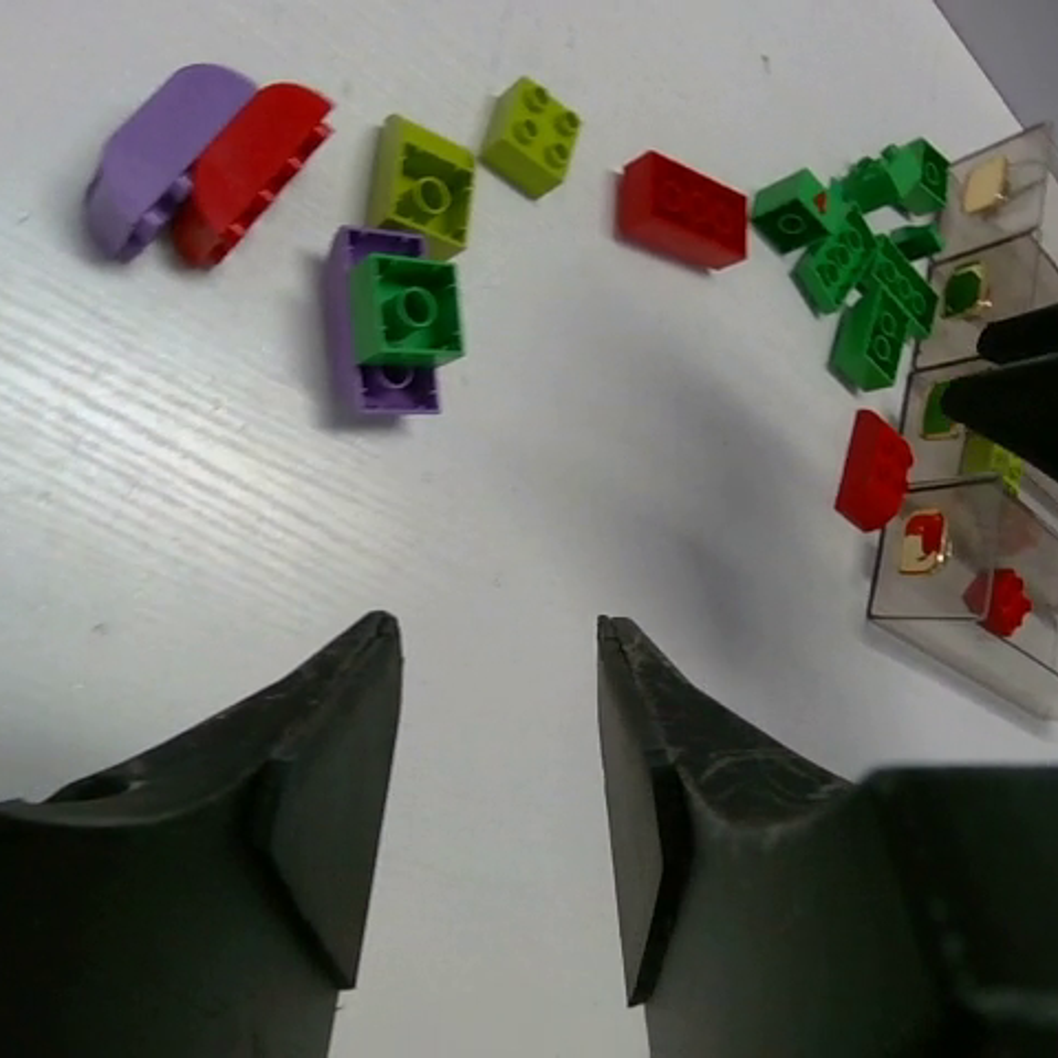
- Were the wrist camera rolled upside down about its lens axis, would the square green brick located at column 404, row 307 show up to the left or right of the red lego located at column 679, row 214?
- right
- When the square green brick located at column 404, row 307 is spotted before the red lego located at column 679, row 214 during a straight side-to-side glance across the photo, toward which side, left or right, is the glance moving?
- right
